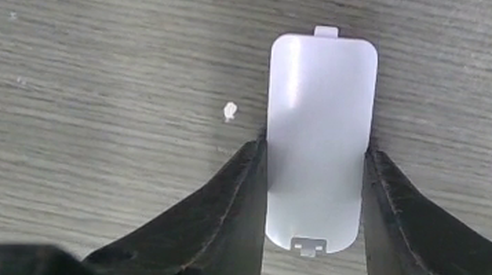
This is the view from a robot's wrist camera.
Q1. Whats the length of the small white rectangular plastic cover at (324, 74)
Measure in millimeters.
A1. ~65 mm

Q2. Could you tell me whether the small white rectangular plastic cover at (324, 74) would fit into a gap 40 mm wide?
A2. yes

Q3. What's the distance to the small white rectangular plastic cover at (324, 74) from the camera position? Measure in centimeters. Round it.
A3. ~14 cm

